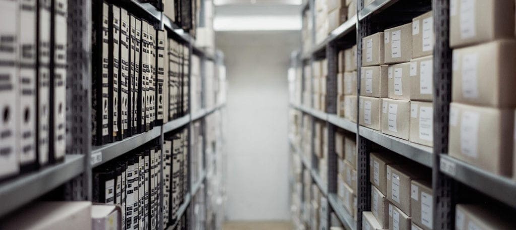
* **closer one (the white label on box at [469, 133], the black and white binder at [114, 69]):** The white label on box.
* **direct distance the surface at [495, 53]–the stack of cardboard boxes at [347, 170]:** 98.5 cm.
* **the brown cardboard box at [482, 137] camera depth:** 114.0 cm.
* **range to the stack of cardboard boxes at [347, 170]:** 204.1 cm.
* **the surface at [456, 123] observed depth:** 120.5 cm.
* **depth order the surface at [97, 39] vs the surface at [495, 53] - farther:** The surface at [97, 39].
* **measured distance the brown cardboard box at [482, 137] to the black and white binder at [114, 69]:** 80.4 cm.
